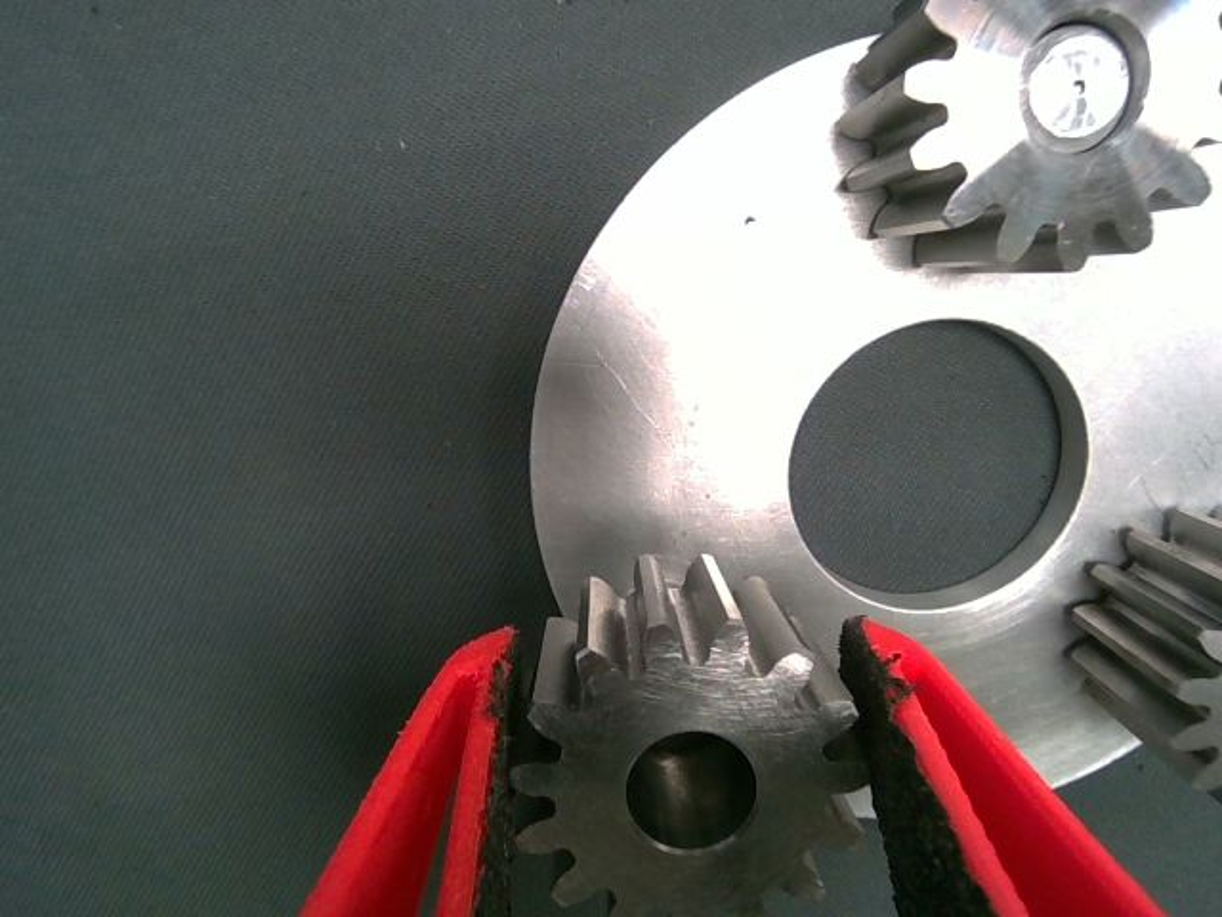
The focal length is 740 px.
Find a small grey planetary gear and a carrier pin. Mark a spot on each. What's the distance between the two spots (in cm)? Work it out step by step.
Small grey planetary gear: pixel (680, 765), depth: about 9.0 cm
Carrier pin: pixel (1074, 83), depth: about 8.2 cm
Difference in the image plane: about 9.1 cm
Depth difference = 9.0 - 8.2 = 0.8 cm
Total distance = sqrt(difference in the image plane^2 + depth difference^2) = sqrt(9.1^2 + 0.8^2) = 9.1 cm
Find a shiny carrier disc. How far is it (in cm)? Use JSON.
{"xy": [688, 362], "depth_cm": 11.5}
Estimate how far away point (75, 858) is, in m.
0.141
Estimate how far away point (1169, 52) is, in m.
0.082
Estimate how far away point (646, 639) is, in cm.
8.0
